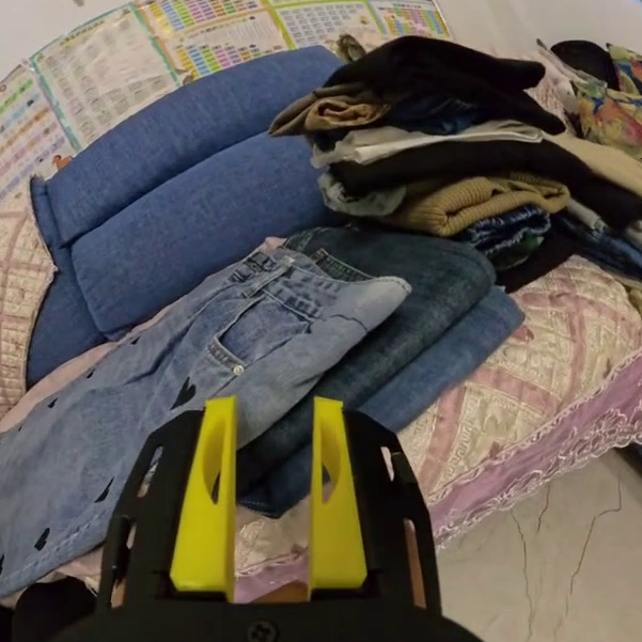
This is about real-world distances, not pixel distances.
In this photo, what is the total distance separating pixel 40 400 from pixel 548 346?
1.590m

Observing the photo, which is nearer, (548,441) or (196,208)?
(548,441)

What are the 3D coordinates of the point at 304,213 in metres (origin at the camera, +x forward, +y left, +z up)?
(1.052, 0.050, 0.382)

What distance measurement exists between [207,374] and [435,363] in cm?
29.8

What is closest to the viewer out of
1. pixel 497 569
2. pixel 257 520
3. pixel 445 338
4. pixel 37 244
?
pixel 257 520

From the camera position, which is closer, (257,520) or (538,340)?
(257,520)

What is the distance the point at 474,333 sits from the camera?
0.394 meters

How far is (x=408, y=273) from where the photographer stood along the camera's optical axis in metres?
0.444

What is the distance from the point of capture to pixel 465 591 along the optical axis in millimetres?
641

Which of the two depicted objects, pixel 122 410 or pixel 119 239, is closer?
pixel 122 410

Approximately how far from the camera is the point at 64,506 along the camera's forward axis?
34.0 centimetres

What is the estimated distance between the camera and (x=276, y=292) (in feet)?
1.683

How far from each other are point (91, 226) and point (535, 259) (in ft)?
4.602

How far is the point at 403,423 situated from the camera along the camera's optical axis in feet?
1.125

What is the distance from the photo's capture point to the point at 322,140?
564 mm

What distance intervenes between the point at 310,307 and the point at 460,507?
393 mm

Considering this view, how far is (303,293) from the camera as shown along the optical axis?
47.9 centimetres

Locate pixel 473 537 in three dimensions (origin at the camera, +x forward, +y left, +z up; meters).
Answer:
(0.777, -0.564, -0.696)

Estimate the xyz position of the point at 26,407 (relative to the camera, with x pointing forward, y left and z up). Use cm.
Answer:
(83.4, 123.8, -26.7)

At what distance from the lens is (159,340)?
0.729 m

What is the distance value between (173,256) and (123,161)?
18.39 inches

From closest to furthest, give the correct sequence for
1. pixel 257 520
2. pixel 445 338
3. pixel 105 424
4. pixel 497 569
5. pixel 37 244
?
pixel 257 520, pixel 445 338, pixel 105 424, pixel 497 569, pixel 37 244

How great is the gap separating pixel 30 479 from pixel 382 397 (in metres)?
0.851
